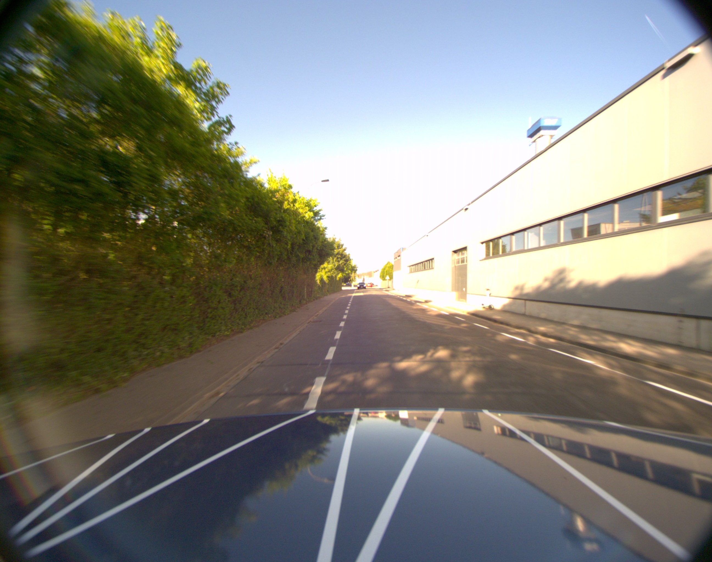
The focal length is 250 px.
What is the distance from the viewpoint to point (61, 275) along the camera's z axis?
124 inches

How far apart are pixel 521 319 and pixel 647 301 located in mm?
4148

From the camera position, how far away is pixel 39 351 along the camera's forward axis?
9.68ft

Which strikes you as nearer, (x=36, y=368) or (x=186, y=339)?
(x=36, y=368)

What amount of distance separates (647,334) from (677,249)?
2.35 meters

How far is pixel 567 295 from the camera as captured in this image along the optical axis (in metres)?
9.55

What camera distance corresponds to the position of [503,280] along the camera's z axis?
13.8m

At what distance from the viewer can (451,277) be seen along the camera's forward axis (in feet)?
71.4

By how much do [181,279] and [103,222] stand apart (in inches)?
68.6

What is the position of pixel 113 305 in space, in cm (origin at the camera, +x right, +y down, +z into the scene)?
(-362, 33, 371)

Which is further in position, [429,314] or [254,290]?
[429,314]

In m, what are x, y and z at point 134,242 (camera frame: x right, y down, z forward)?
(-3.56, -0.65, 3.98)

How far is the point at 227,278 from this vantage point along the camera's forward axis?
6.95 metres

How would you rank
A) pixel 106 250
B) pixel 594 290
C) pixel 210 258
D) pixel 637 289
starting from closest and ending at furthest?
pixel 106 250, pixel 210 258, pixel 637 289, pixel 594 290

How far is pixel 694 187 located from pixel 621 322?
44.5ft

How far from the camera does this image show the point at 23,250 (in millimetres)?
2791

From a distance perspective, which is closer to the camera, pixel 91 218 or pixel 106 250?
pixel 91 218

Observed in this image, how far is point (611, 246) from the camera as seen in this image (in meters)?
7.88

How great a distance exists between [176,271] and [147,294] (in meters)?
0.93

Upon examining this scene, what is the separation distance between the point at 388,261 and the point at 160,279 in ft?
228

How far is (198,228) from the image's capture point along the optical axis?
4531mm

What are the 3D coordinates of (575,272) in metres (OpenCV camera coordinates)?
(8.02, -0.40, 9.21)

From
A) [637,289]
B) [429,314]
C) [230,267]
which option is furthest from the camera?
[429,314]
